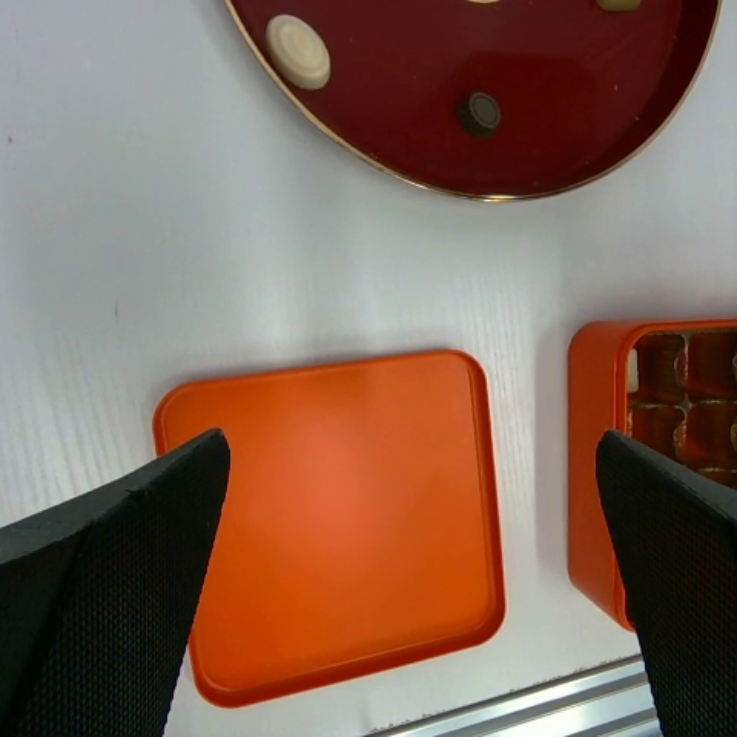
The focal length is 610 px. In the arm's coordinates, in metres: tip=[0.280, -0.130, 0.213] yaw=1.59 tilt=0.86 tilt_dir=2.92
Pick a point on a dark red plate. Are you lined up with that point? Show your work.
Dark red plate: at (585, 80)
Where the gripper would land if it went straight down: (319, 386)
Offset right in the image ≈ 0.159 m
Offset up in the image ≈ 0.183 m
Image right, in the arm's axes = (cos(yaw), sin(yaw)) = (cos(1.59), sin(1.59)) = (-0.019, 1.000)
Image up, in the arm's axes = (-sin(yaw), cos(yaw)) = (-1.000, -0.019)
Move = offset right × image right + offset up × image up = 0.159 × (-0.019, 1.000) + 0.183 × (-1.000, -0.019) = (-0.186, 0.156) m
Goal = tip + move = (0.280, -0.130) + (-0.186, 0.156) = (0.094, 0.026) m
Distance to move = √((-0.186)² + 0.156²) = 0.243 m
Lined up (within 0.02 m)? 0.243 ≥ 0.02, so no
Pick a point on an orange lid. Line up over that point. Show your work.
Orange lid: at (356, 561)
Where the gripper would land if it went straight down: (319, 386)
Offset right in the image ≈ 0.021 m
Offset up in the image ≈ -0.103 m
Image right, in the arm's axes = (cos(yaw), sin(yaw)) = (cos(1.59), sin(1.59)) = (-0.019, 1.000)
Image up, in the arm's axes = (-sin(yaw), cos(yaw)) = (-1.000, -0.019)
Move = offset right × image right + offset up × image up = 0.021 × (-0.019, 1.000) + (-0.103) × (-1.000, -0.019) = (0.103, 0.023) m
Goal = tip + move = (0.280, -0.130) + (0.103, 0.023) = (0.383, -0.107) m
Distance to move = √(0.103² + 0.023²) = 0.106 m
Lined up before the move (within 0.02 m)? 0.106 ≥ 0.02, so no
